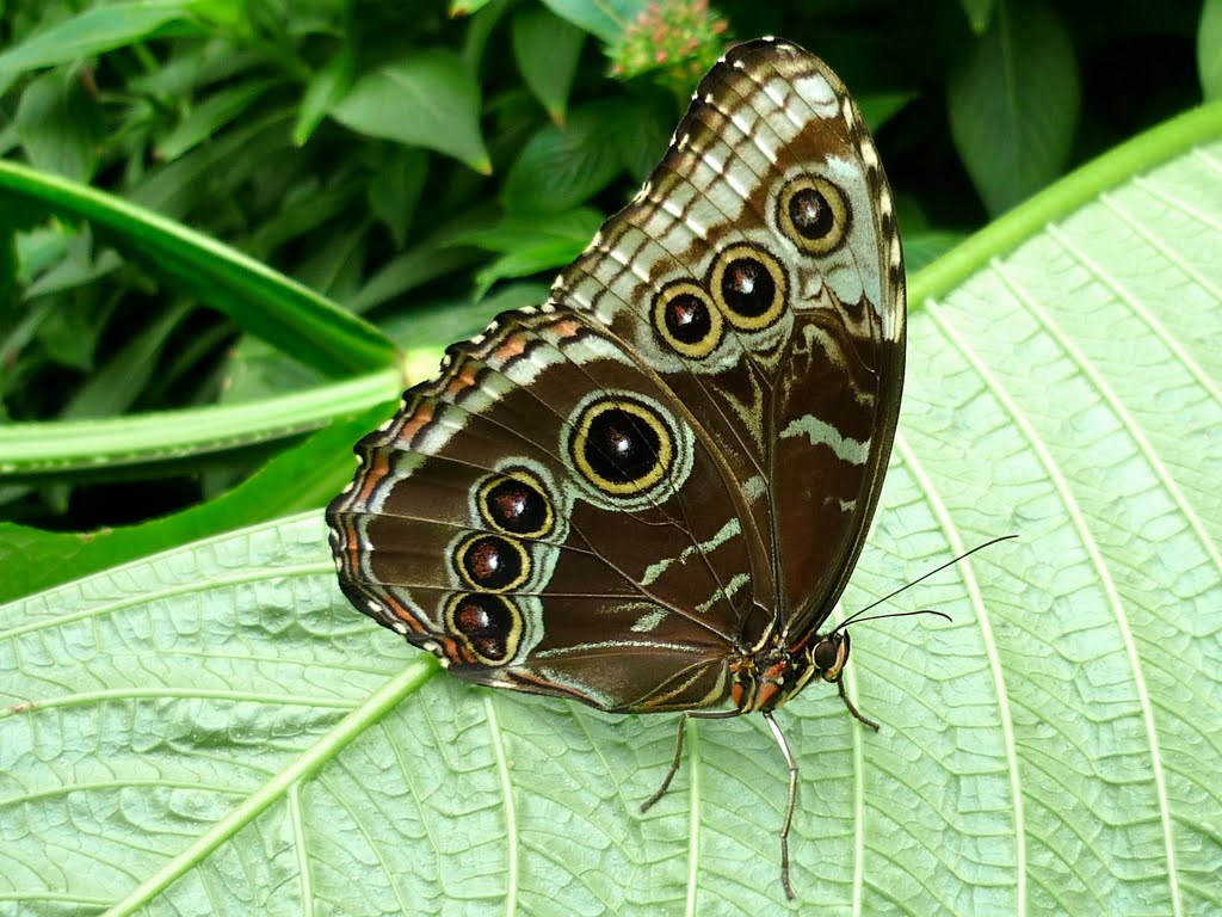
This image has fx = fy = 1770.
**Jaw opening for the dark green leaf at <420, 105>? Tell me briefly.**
Close to 0.024m.

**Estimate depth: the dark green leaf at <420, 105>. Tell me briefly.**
Approximately 0.431m.

